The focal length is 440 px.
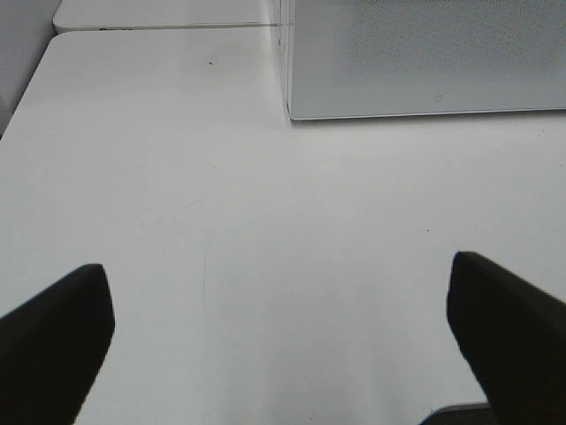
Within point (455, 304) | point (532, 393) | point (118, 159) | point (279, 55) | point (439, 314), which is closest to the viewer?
point (532, 393)

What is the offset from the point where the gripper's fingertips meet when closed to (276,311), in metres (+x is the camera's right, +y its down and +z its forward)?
(-0.004, 0.074, 0.270)

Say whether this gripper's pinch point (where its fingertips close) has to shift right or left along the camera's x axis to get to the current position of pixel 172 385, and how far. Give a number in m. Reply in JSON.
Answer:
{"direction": "left", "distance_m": 0.087}

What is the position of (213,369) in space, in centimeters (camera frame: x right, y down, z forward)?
(-5.5, 14.3, 35.7)

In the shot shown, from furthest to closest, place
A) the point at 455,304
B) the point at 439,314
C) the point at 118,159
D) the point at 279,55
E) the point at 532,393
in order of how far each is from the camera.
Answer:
the point at 279,55 → the point at 118,159 → the point at 439,314 → the point at 455,304 → the point at 532,393

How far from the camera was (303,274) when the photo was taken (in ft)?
1.36

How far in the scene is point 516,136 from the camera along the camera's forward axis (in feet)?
1.74

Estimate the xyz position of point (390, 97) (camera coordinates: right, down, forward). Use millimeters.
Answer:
(129, -113, 519)

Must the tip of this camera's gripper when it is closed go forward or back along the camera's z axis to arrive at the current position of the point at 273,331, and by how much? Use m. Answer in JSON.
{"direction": "forward", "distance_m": 0.257}

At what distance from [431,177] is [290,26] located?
226 millimetres

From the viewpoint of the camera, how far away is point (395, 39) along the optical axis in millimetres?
463

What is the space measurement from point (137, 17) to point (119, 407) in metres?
0.64

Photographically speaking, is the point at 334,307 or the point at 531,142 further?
the point at 531,142

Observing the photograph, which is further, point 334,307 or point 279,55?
point 279,55

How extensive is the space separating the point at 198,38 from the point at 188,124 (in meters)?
0.22

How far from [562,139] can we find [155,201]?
1.576 ft

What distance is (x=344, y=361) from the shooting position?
361mm

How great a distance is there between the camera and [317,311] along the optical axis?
0.39 m

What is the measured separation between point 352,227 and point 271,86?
269 millimetres

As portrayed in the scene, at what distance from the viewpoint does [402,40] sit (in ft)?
1.52

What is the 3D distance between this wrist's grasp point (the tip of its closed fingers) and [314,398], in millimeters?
256

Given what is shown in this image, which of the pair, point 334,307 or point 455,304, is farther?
point 334,307

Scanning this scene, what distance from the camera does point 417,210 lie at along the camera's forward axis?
1.511 feet

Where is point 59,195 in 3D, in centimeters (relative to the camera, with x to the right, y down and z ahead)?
(-24.5, 0.2, 48.6)

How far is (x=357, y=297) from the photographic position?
15.71 inches

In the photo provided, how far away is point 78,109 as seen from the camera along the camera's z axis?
591mm

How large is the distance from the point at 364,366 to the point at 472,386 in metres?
0.08
